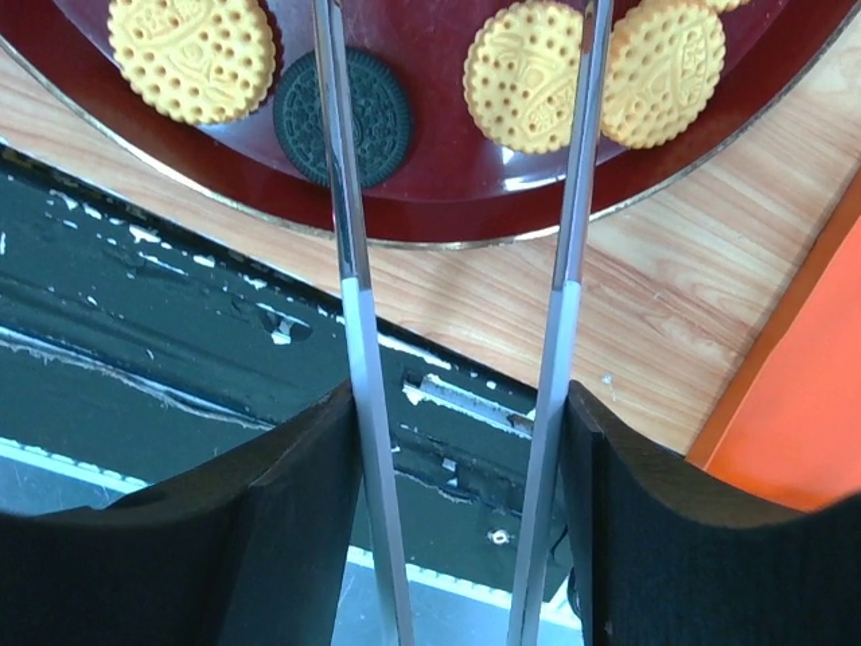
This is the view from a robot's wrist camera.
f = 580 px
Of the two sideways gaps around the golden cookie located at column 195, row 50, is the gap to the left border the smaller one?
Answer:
Yes.
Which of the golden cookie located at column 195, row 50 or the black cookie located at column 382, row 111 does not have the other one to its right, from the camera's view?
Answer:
The black cookie.
